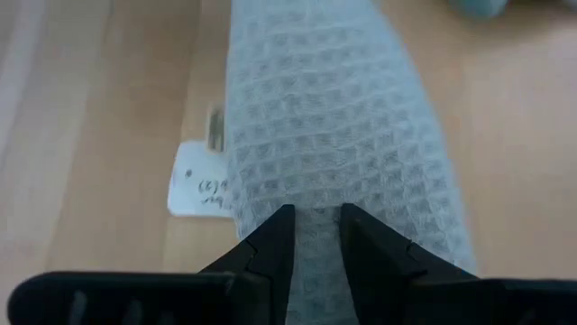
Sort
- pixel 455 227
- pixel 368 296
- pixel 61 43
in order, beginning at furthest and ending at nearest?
pixel 61 43
pixel 455 227
pixel 368 296

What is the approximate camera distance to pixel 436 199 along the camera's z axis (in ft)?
0.33

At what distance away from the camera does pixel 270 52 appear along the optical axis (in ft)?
0.36

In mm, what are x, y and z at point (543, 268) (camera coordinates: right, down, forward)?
(108, 44, 124)

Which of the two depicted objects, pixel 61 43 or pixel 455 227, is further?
pixel 61 43

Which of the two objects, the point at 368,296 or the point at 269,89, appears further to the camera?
the point at 269,89

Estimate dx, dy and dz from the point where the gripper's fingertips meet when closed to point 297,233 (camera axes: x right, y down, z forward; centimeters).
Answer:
(-0.8, 0.5, -0.8)

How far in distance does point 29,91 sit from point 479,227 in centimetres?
22.2

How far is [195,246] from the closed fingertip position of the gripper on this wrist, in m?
0.06

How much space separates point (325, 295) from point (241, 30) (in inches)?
4.04

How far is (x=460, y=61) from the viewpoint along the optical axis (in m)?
0.15

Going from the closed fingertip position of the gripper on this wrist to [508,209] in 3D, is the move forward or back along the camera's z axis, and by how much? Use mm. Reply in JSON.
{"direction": "forward", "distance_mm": 21}

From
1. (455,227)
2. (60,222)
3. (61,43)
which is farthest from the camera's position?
(61,43)

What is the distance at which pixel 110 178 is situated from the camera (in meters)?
0.13

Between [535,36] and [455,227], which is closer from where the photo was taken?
[455,227]

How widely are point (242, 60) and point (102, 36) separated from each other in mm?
94

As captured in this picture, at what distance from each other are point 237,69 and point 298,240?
68 millimetres

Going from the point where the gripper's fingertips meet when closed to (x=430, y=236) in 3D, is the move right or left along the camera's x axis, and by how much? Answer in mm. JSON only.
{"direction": "right", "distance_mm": 37}

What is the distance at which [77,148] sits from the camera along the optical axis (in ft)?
0.44

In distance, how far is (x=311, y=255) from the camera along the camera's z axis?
101 mm

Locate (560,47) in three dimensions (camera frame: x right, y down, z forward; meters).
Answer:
(0.142, -0.062, 0.153)

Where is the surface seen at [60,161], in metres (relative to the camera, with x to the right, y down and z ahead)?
(-0.106, -0.002, 0.133)

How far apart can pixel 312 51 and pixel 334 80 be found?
1.4 cm

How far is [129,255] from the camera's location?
123 millimetres

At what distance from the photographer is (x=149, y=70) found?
0.15 meters

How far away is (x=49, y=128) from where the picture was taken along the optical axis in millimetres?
137
